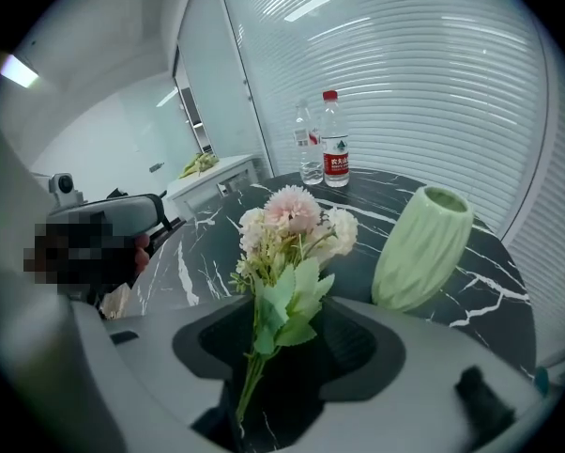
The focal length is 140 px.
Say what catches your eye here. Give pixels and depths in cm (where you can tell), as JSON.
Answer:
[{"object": "vase", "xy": [423, 246]}, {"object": "flowers", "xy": [293, 222], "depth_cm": 14.6}]

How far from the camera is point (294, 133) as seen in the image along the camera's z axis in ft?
1.075

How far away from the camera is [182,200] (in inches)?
27.23

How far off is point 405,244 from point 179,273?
1.095 feet

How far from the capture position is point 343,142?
0.279 m

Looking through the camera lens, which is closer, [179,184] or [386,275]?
[386,275]

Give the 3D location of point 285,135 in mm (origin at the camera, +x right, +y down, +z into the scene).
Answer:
(15, -453, 633)

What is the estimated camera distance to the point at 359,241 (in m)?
0.205

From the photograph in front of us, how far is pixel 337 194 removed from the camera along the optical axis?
0.329 m

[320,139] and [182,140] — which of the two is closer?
[320,139]

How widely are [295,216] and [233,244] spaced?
0.173 m

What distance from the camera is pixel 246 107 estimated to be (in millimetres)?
677

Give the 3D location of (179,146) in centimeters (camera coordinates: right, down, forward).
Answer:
(-164.6, -127.6, 178.7)

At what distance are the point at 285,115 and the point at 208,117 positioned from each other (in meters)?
1.072

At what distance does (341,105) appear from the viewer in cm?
37.0

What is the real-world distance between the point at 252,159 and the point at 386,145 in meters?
0.830

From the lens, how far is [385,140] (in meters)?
0.338

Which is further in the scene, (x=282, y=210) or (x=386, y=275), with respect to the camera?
(x=282, y=210)
